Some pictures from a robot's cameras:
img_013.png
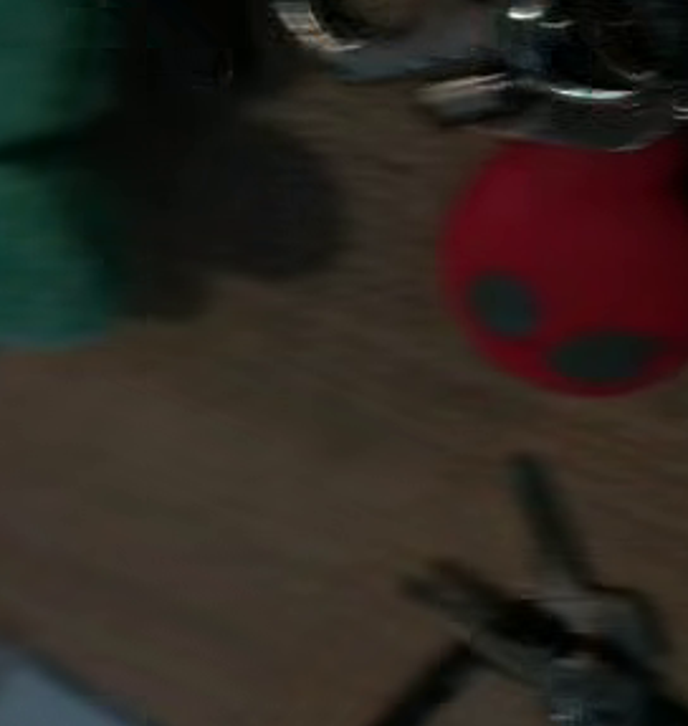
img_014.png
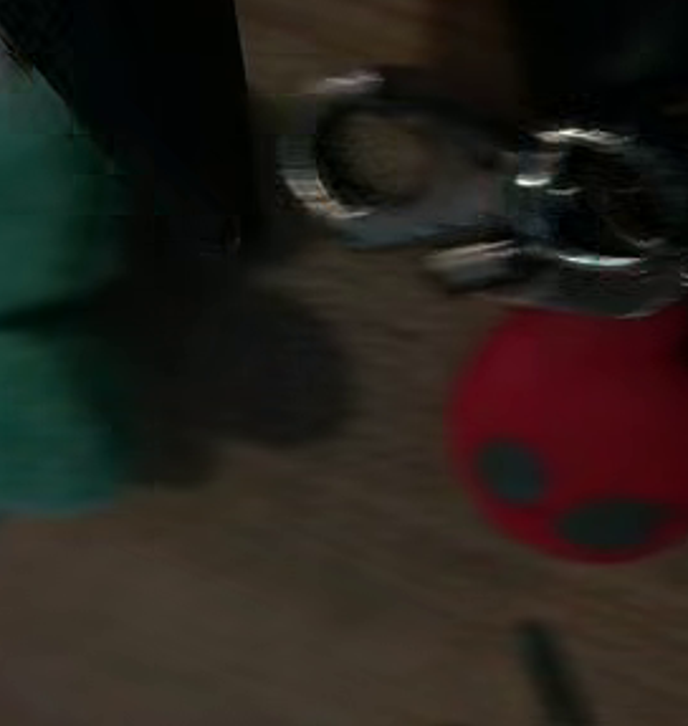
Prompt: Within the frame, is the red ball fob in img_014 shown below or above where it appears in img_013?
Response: below

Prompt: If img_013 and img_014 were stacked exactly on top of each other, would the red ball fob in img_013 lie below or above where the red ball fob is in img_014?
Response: above

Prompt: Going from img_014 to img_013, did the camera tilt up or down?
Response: down

